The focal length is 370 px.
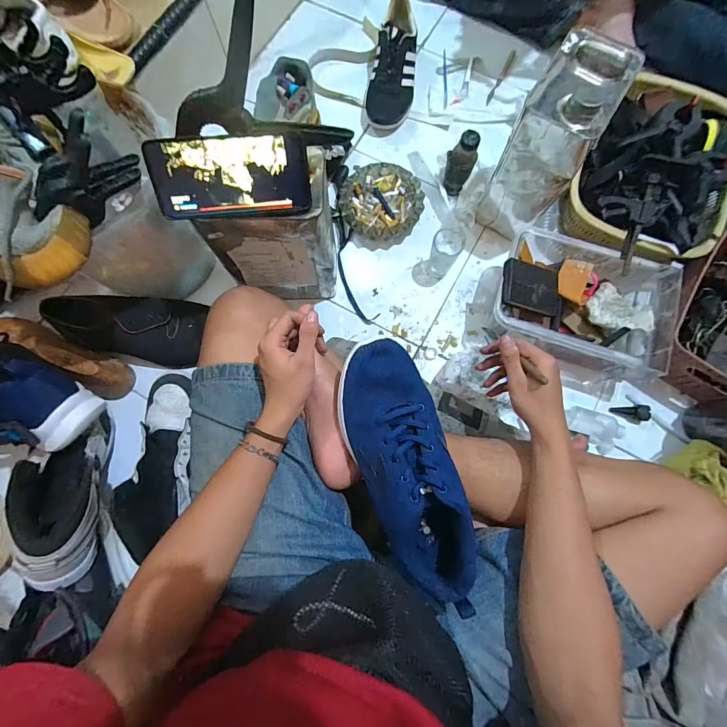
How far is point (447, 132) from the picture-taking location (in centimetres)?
73.1

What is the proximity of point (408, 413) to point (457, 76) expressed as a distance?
2.458ft

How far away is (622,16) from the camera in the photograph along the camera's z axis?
0.710 m

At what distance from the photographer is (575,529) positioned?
1.274 feet

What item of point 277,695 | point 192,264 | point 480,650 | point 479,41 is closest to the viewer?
point 277,695

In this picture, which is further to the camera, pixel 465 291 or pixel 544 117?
pixel 465 291

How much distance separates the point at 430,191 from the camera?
0.699m

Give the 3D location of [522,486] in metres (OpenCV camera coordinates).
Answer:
(0.192, 0.149, 0.448)

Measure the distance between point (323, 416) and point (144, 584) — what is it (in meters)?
0.239

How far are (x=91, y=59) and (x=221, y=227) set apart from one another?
0.375m

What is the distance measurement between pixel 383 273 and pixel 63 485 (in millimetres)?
554

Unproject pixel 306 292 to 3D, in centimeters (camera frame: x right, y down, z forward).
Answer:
(-9.5, -12.0, 62.3)

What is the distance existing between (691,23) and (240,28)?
2.867ft

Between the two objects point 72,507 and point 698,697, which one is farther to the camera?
point 698,697

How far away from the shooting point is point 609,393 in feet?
1.996

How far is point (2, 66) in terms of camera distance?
0.372 m

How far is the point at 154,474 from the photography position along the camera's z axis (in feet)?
1.641

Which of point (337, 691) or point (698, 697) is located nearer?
point (337, 691)

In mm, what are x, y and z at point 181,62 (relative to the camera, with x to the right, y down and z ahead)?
(-313, -517, 635)

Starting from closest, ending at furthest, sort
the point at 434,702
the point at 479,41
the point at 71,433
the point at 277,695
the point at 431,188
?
the point at 277,695 < the point at 434,702 < the point at 71,433 < the point at 431,188 < the point at 479,41

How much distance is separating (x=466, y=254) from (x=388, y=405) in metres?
0.398

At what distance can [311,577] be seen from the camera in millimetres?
395

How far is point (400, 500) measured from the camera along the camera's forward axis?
1.256 feet
